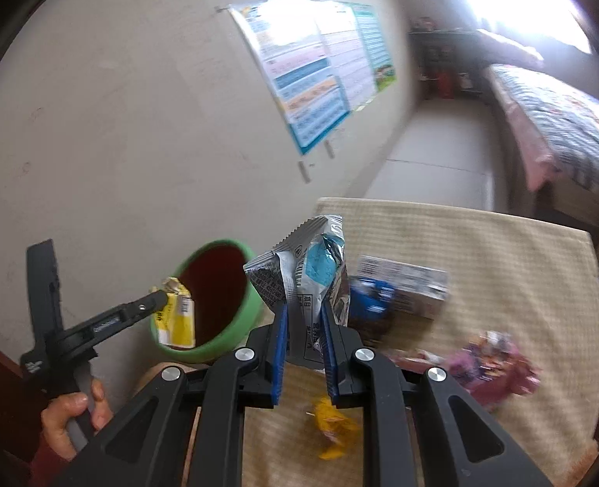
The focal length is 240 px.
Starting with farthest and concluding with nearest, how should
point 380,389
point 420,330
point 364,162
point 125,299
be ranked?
point 364,162, point 125,299, point 420,330, point 380,389

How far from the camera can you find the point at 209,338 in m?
0.502

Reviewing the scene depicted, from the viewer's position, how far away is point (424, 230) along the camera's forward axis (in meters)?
0.332

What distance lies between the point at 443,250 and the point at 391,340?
0.494 feet

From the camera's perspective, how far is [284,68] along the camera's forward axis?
614mm

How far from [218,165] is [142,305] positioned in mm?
459

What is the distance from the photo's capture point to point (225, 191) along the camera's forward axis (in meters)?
0.591

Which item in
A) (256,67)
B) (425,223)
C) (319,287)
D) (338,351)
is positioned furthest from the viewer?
(256,67)

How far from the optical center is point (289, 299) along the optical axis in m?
0.124

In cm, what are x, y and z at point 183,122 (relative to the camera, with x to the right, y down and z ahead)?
(-26.5, -27.8, 45.0)

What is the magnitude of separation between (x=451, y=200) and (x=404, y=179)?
0.279 m

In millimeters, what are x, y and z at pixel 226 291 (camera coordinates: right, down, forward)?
(-172, 113, 538)

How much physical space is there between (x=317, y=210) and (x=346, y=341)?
38.3 centimetres

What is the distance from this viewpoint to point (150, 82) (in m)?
0.353

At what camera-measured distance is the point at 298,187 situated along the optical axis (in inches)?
31.40

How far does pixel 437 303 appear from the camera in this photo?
0.711ft

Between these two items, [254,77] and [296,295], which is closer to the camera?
[296,295]

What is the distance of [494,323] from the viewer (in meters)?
0.202

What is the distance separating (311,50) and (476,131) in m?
1.290

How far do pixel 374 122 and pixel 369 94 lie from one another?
0.157 m

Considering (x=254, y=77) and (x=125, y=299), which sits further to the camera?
(x=254, y=77)

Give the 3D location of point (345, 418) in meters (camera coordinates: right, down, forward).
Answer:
(0.047, 0.179, 0.194)

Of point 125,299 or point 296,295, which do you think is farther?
point 125,299
